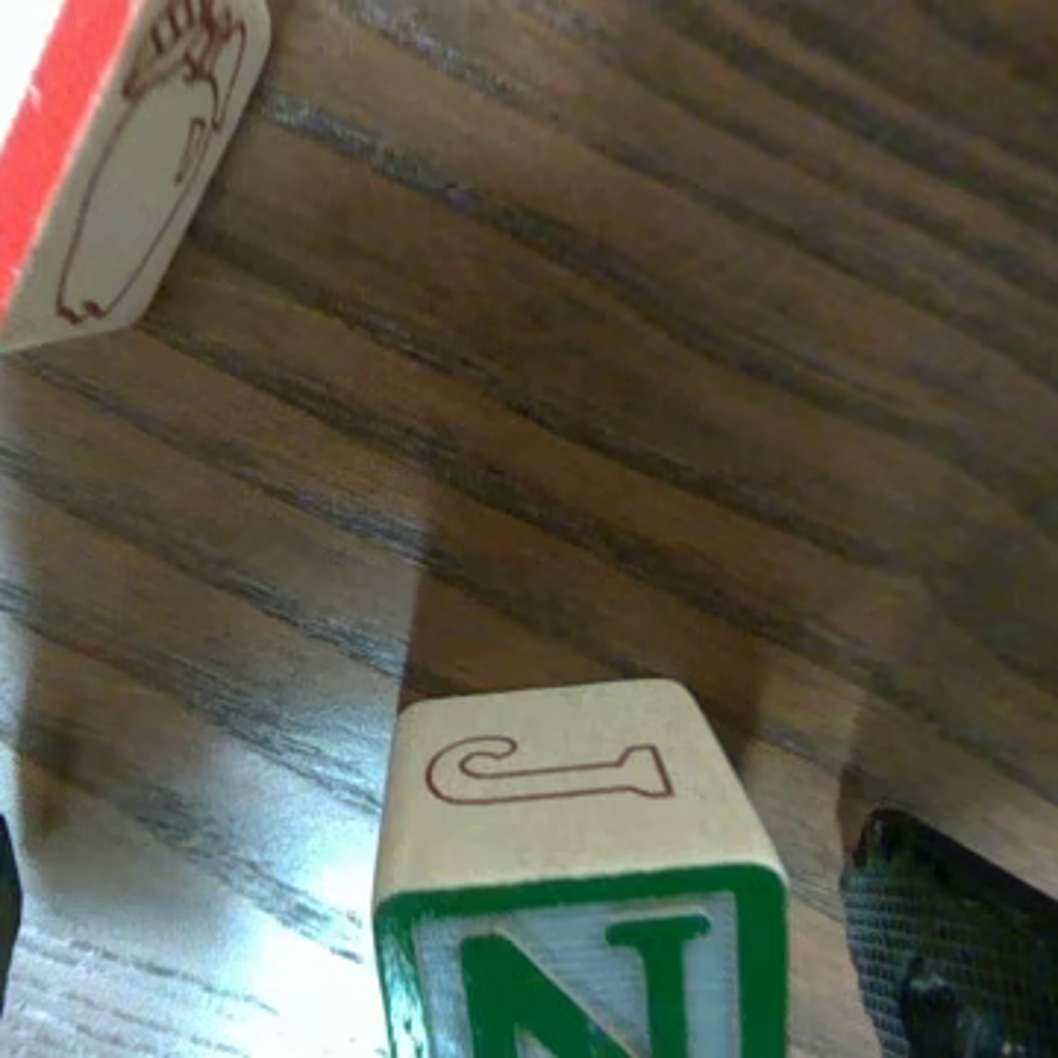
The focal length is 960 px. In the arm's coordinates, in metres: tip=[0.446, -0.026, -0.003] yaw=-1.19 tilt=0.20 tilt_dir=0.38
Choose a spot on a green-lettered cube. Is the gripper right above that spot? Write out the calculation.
Green-lettered cube: pixel (583, 886)
Where the gripper would land: (414, 866)
Error right in the picture ~ 0.012 m
Error up in the picture ~ 0.016 m, ignoring height (the point only appears below the landing spot because of the viewpoint)
Picture right, in the arm's axes = (cos(yaw), sin(yaw)) = (cos(-1.19), sin(-1.19)) = (0.372, -0.928)
Picture up, in the arm's axes = (-sin(yaw), cos(yaw)) = (0.928, 0.372)
Move = error right * picture right + error up * picture up = 0.012 * (0.372, -0.928) + 0.016 * (0.928, 0.372) = (0.019, -0.005) m
Goal = tip + move = (0.446, -0.026) + (0.019, -0.005) = (0.465, -0.031) m
Distance to move = sqrt(0.019**2 + (-0.005)**2) = 0.01965 m
Lined up (within 0.02 m)? 0.01965 < 0.02, so yes
